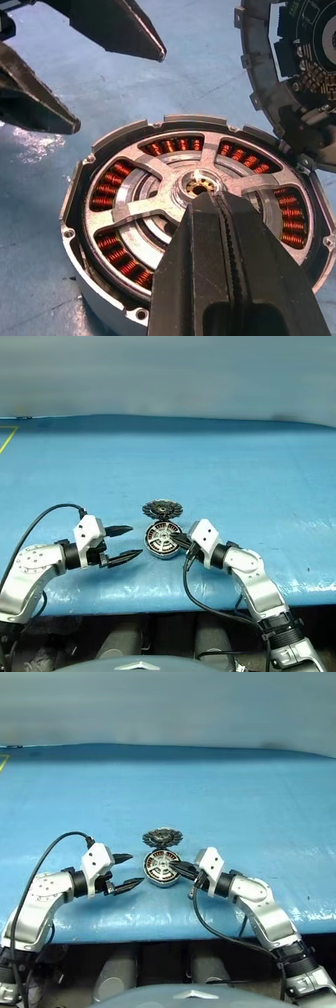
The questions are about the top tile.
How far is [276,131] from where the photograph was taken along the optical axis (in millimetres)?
133

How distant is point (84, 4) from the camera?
0.15 m

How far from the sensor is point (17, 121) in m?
0.12

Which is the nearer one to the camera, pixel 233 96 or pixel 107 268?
pixel 107 268

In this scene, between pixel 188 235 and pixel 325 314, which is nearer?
pixel 188 235

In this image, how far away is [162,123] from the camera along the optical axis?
0.462 ft

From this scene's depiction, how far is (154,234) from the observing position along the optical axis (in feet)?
0.34

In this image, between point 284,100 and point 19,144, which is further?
point 19,144

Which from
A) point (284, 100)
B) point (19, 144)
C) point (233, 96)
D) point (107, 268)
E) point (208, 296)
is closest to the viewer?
point (208, 296)

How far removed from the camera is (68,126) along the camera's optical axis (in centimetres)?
11.1

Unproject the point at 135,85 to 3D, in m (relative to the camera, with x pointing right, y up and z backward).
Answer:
(-0.022, 0.056, -0.223)

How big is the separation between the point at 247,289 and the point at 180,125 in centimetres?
9.3

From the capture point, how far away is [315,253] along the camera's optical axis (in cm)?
10.0

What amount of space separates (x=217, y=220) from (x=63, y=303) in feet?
0.24

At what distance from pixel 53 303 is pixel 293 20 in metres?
0.13

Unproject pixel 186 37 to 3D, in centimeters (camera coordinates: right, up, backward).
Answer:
(1.6, 11.4, -28.4)

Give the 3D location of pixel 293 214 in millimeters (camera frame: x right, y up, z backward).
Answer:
(45, -17, -115)

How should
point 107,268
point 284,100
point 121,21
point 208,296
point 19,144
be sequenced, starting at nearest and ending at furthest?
point 208,296 < point 107,268 < point 284,100 < point 121,21 < point 19,144

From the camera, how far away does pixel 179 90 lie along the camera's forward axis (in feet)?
0.72

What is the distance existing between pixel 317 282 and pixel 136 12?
12.5 cm

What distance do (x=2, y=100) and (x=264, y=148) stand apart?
3.93 inches

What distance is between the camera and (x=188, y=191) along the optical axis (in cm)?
11.5
